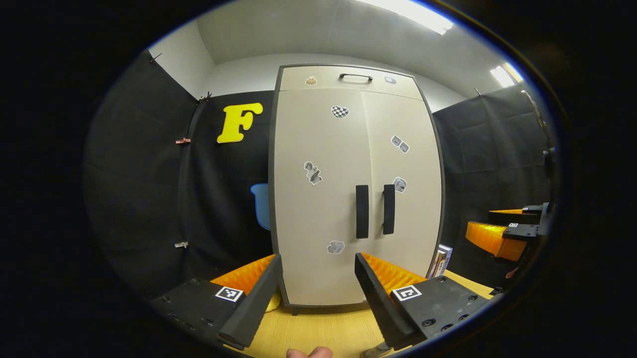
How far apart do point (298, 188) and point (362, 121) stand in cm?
30.5

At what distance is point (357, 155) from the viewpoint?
44.0cm

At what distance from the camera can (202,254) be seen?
780 mm

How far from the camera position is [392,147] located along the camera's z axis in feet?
1.461

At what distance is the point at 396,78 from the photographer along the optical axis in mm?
481

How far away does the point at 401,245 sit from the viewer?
42.2 cm

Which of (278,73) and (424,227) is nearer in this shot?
(424,227)

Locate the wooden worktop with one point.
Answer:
[323, 325]

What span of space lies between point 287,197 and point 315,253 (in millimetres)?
200

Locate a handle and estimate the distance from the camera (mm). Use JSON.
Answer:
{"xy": [356, 77], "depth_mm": 477}

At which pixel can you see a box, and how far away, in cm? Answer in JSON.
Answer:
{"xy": [440, 261], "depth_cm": 48.0}

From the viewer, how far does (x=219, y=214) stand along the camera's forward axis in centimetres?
88.5

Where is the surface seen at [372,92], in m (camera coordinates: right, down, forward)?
(0.196, -0.365, 0.470)

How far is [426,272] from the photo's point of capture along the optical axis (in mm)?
406

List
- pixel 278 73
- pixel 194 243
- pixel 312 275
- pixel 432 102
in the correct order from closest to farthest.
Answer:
pixel 312 275 < pixel 278 73 < pixel 194 243 < pixel 432 102

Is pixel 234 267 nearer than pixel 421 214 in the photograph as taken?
No

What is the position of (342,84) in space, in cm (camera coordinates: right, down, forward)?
(8.8, -39.9, 47.2)

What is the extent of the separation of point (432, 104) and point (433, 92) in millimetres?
267

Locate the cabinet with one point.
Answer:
(353,189)

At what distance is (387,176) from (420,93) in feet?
1.548

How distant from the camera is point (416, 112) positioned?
46.1 centimetres
